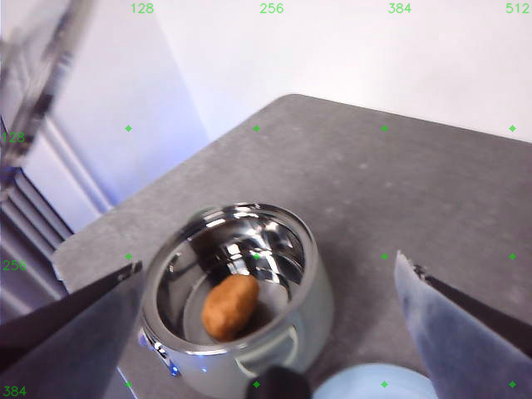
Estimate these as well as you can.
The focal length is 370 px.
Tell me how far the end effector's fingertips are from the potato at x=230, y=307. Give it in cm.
approximately 36.7 centimeters
